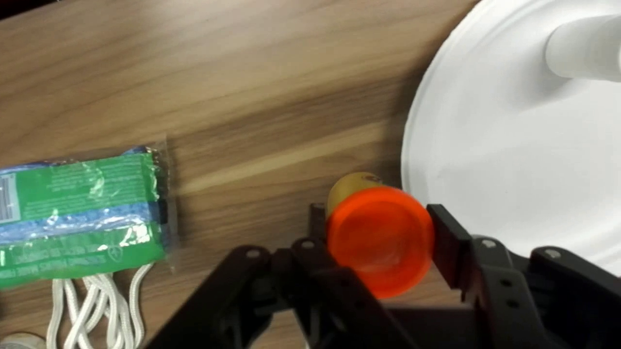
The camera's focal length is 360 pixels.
What's the as-the-crow-flies distance from the green packet at (83, 212) to the spot at pixel (188, 120) (inches)? Return JSON. Answer: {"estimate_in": 3.2}
depth from camera for the green packet at (83, 212)
(in inches) Return JSON. Answer: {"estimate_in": 8.2}
How far away from the viewer does the spot at pixel (120, 65) sit (inches)? Return JSON. Answer: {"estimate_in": 8.4}
depth of the spot at pixel (584, 62)
(in inches) Return JSON. Answer: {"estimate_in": 7.6}
Kindly provide the distance between the spot at pixel (584, 62) and the spot at pixel (166, 104). (in inches) Return JSON. Answer: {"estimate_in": 9.5}
How far back from the lens is the spot at pixel (409, 192) (inches)? Return JSON. Answer: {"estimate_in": 8.8}
